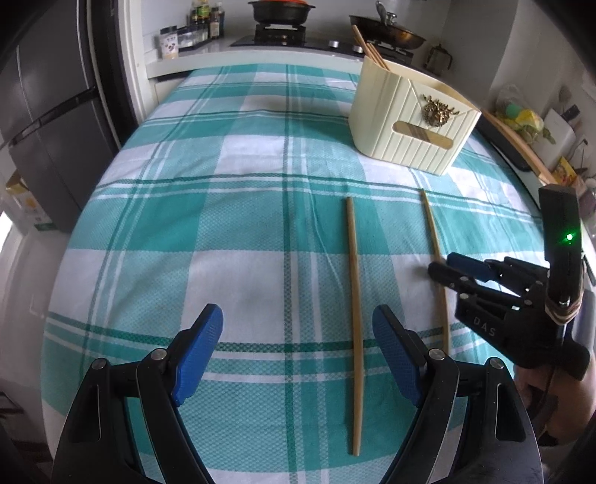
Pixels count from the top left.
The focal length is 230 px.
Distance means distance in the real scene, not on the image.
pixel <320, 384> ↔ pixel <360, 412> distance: 3.7 cm
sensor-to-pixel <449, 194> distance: 27.5 cm
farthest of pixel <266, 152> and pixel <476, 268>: pixel <266, 152>
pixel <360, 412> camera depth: 12.6 cm
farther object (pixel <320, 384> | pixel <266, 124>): pixel <266, 124>
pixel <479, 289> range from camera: 12.5 cm
